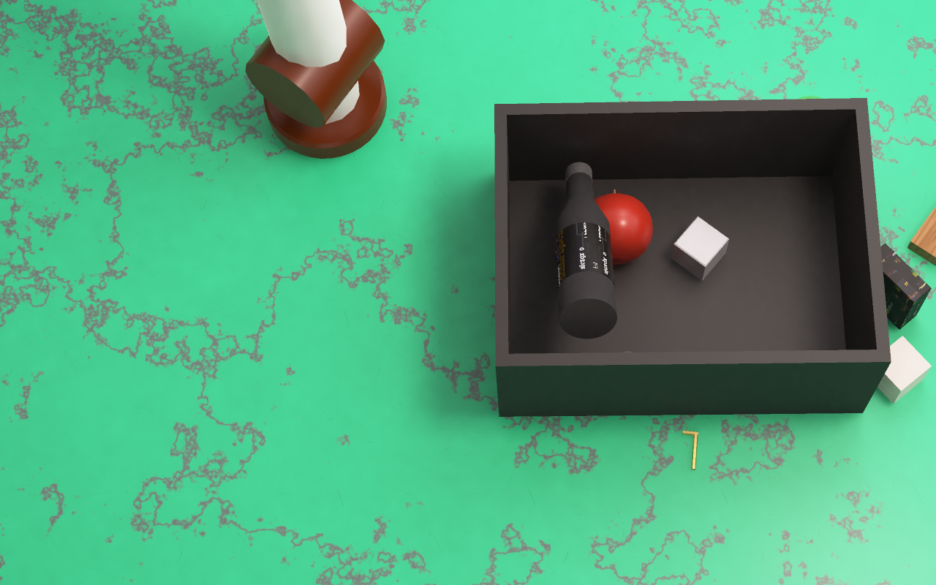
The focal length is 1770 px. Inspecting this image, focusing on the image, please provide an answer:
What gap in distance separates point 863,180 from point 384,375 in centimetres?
56.5

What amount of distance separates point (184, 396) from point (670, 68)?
69.1 centimetres

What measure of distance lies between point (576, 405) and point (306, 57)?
47.8 centimetres

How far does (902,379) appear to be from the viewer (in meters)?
1.91

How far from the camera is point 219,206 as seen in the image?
6.783 feet

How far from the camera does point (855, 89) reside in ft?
6.86

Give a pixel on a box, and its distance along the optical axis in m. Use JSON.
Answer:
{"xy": [901, 289], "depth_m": 1.907}

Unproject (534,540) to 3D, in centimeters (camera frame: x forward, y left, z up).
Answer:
(190.7, -7.1, -26.7)

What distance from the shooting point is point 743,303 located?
78.54 inches

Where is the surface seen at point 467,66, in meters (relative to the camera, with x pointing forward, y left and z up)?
(2.123, 0.000, 0.272)

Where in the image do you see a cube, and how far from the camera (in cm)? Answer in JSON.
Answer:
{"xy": [903, 370], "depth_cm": 191.4}

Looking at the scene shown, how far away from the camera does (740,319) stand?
198.8 cm

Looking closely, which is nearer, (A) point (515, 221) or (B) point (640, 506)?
(B) point (640, 506)

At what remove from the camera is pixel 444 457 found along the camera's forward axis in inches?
76.57

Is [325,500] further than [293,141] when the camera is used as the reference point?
No

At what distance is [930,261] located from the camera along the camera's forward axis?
2.00 meters

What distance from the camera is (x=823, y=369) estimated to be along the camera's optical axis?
71.25 inches

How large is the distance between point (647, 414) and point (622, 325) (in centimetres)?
10.8
